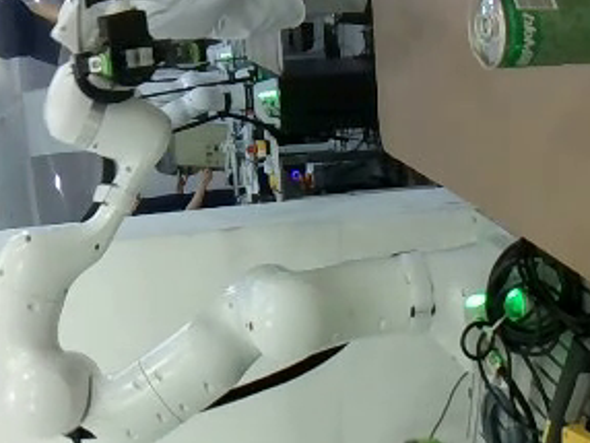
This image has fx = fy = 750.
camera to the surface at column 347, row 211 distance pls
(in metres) 2.05 m
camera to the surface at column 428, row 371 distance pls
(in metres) 2.12 m
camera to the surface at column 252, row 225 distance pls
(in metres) 1.98 m
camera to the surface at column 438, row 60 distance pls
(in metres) 0.88 m
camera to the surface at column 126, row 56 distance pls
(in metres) 0.88 m
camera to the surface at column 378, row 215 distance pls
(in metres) 2.02 m
